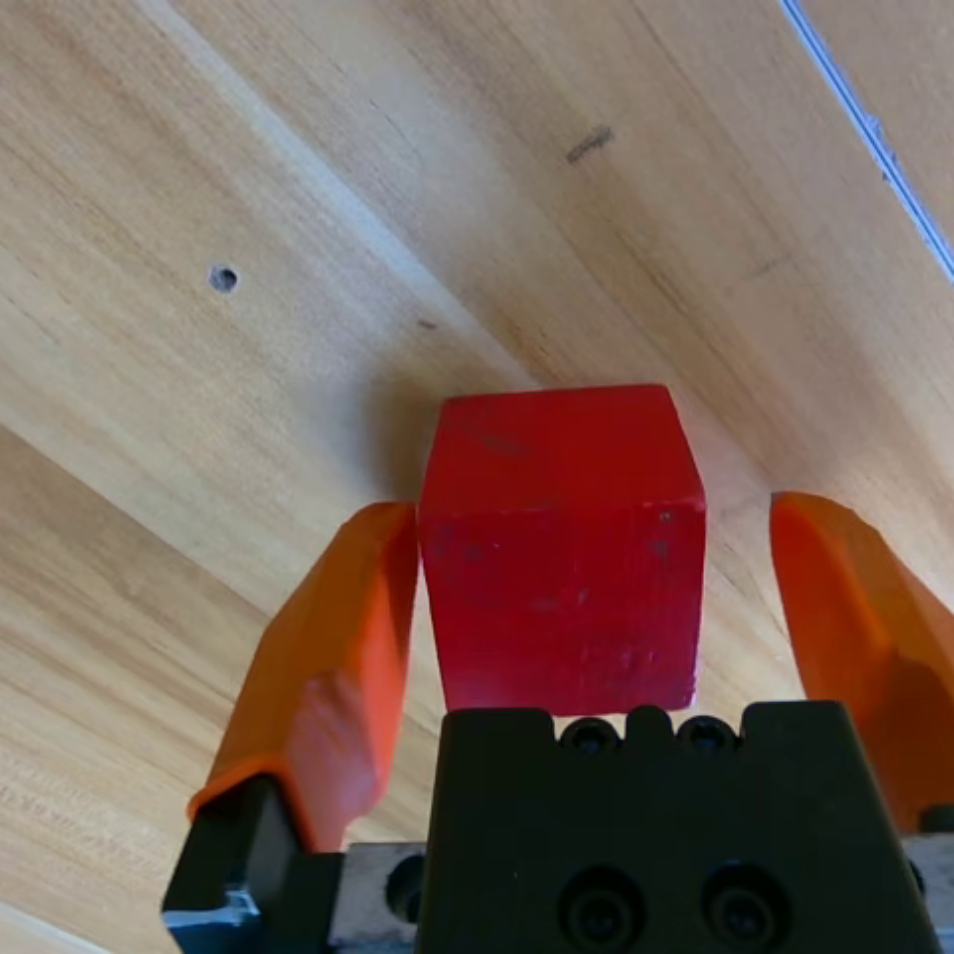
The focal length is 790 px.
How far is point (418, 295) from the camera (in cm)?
13.1
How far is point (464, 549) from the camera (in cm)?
10.9
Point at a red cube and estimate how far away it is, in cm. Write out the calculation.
Pixel: (563, 527)
Opposite edges: (423, 561), (705, 544)
Apparent span = √((705 - 423)² + (561 - 544)²) = 283 px
Physical span ≈ 3.9 cm
Distance = focal length × physical span / apparent span = 790 × 3.9 / 283 = 10.9 cm
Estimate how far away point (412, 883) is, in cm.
7.6
